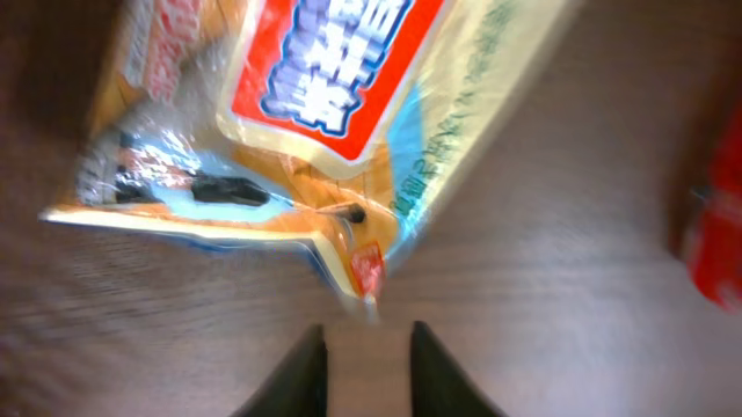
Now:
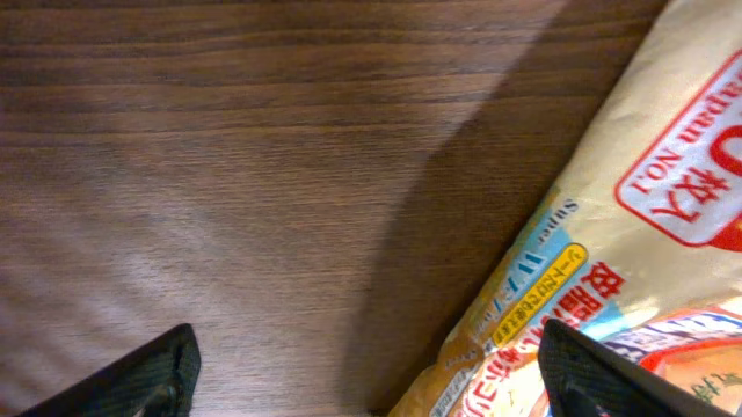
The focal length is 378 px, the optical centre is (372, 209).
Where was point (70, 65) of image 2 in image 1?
out of view
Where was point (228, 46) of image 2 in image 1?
out of view
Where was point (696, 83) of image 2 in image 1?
out of view
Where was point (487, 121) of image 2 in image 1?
out of view
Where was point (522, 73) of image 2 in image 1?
out of view
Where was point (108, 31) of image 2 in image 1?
out of view
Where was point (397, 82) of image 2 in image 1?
out of view
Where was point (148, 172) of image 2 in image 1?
out of view
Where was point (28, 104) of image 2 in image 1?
out of view
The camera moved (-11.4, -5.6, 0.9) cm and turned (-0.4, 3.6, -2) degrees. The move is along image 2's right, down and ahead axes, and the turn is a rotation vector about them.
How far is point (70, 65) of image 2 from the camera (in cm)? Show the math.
Match in image 1: out of view, so can't triangulate
Depth ≈ 10.3 cm
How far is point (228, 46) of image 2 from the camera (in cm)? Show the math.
Match in image 1: out of view, so can't triangulate
Depth ≈ 10.1 cm
